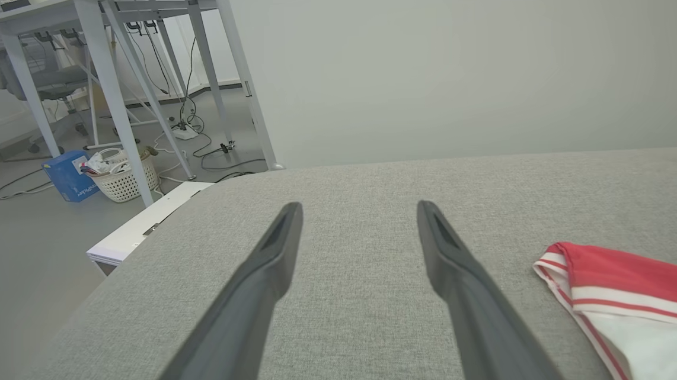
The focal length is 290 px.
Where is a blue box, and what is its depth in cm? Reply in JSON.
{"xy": [75, 185], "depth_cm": 131.4}
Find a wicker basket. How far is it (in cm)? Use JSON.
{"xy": [117, 185], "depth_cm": 121.4}
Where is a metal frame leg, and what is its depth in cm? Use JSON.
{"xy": [194, 9], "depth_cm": 125.0}
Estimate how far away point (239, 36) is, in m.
0.593
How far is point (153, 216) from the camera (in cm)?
76.9
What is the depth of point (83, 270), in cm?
92.7
